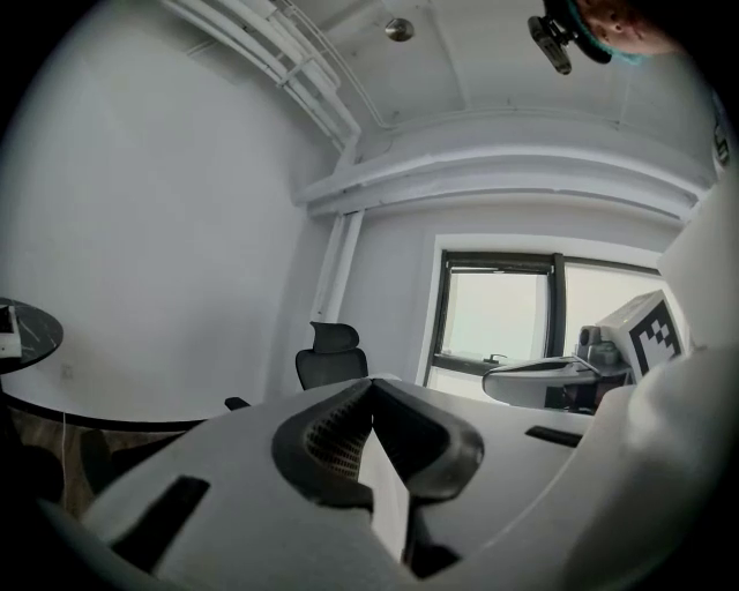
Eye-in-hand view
> What distance separates the chair at pixel (334,357) from the camera in meters? Tell me briefly.
0.89 m or so.
> What distance separates point (471,404) from the camera in meters? Tell me briefly.
0.07 m or so.
> What distance separates point (396,263) from the camera in meters? Tell me briefly.
1.34 m or so.
